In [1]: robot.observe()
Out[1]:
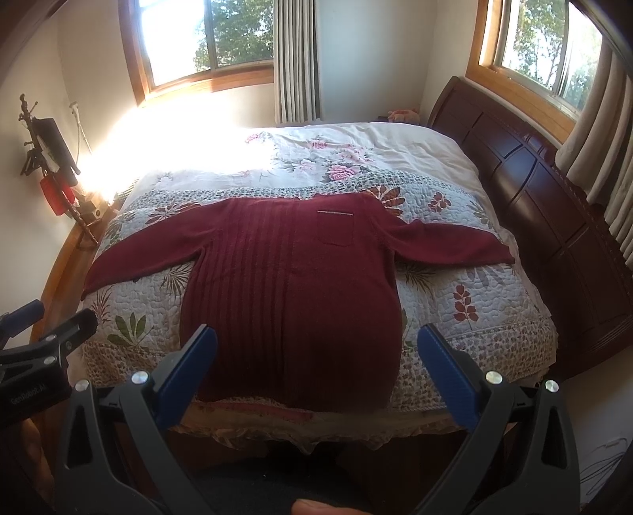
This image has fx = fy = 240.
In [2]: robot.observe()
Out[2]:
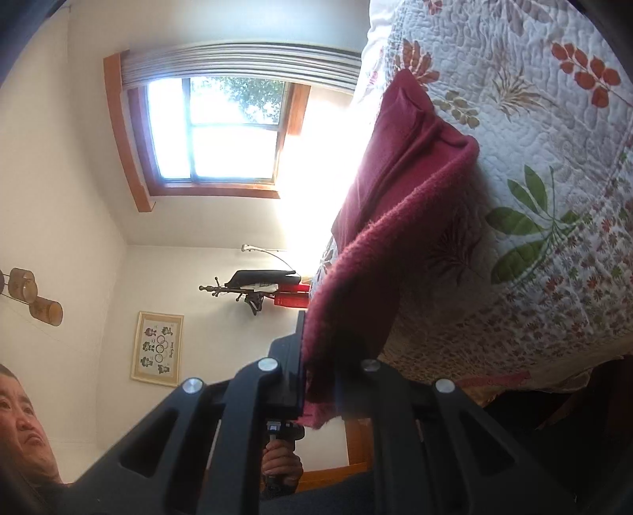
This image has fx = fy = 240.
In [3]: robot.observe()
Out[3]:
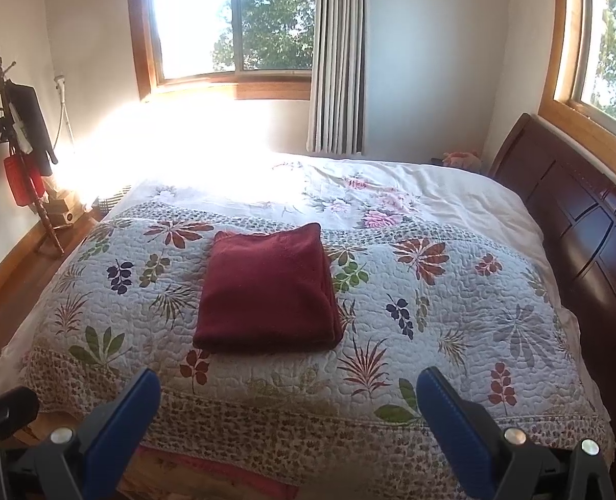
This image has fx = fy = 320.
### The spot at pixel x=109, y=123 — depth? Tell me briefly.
Depth: 2.184 m.

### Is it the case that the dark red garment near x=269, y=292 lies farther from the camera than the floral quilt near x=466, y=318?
no

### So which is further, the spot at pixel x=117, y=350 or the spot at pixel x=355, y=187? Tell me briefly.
The spot at pixel x=355, y=187, I'd say.

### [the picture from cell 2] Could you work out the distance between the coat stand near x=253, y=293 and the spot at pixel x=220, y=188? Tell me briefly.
The distance is about 1.254 m.

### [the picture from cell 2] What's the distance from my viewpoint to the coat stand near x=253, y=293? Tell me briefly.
Somewhere near 2.644 m.

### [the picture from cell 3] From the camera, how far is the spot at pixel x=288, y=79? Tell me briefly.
It's roughly 1.979 m from the lens.

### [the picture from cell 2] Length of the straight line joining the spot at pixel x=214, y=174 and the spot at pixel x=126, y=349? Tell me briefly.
My estimate is 2.426 m.

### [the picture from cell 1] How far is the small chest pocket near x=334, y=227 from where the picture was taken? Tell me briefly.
Around 0.551 m.

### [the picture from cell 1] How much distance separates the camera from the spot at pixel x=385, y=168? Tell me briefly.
Looks like 1.033 m.

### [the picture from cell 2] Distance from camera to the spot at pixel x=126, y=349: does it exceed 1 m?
yes

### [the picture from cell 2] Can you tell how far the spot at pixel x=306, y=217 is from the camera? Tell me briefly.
Approximately 2.962 m.

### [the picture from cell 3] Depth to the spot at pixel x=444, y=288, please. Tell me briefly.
Roughly 0.684 m.

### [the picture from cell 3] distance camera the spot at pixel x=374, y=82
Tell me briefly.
1.845 m.

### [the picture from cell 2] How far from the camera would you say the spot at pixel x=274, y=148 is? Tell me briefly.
The depth is 2.325 m.

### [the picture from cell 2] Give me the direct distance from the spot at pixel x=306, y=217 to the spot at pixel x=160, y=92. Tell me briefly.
Approximately 2.257 m.

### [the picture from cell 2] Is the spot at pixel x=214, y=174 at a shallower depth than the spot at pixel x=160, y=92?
no

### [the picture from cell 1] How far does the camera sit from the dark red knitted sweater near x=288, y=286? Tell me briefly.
Close to 0.456 m.

